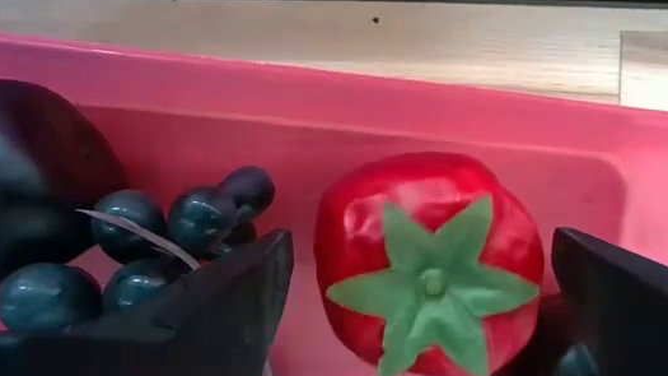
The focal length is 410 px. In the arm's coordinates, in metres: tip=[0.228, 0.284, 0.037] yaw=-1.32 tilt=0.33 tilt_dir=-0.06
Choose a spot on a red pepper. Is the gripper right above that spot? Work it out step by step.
Red pepper: at (428, 247)
Going straight down, the gripper lands at: (426, 242)
Gap right in the picture ≈ -0.002 m
Gap up in the picture ≈ 0.001 m
Picture right, in the arm's axes = (cos(yaw), sin(yaw)) = (cos(-1.32), sin(-1.32)) = (0.248, -0.969)
Picture up, in the arm's axes = (-sin(yaw), cos(yaw)) = (0.969, 0.248)
Move = gap right × picture right + gap up × picture up = -0.002 × (0.248, -0.969) + 0.001 × (0.969, 0.248) = (0.000, 0.002) m
Goal = tip + move = (0.228, 0.284) + (0.000, 0.002) = (0.228, 0.286) m
Length of the move = √(0.000² + 0.002²) = 0.002 m
Lined up (within 0.02 m)? 0.002 < 0.02, so yes
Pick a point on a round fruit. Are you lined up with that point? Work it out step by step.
Round fruit: at (48, 296)
Going straight down, the gripper lands at: (426, 242)
Gap right in the picture ≈ -0.090 m
Gap up in the picture ≈ -0.009 m
Picture right, in the arm's axes = (cos(yaw), sin(yaw)) = (cos(-1.32), sin(-1.32)) = (0.248, -0.969)
Picture up, in the arm's axes = (-sin(yaw), cos(yaw)) = (0.969, 0.248)
Move = gap right × picture right + gap up × picture up = -0.090 × (0.248, -0.969) + (-0.009) × (0.969, 0.248) = (-0.031, 0.085) m
Goal = tip + move = (0.228, 0.284) + (-0.031, 0.085) = (0.197, 0.369) m
Length of the move = √((-0.031)² + 0.085²) = 0.090 m
Lined up (within 0.02 m)? 0.090 ≥ 0.02, so no
